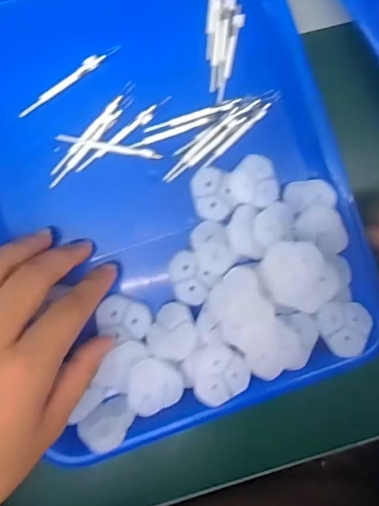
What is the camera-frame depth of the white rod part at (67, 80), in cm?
33.5
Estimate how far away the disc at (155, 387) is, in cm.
31.9
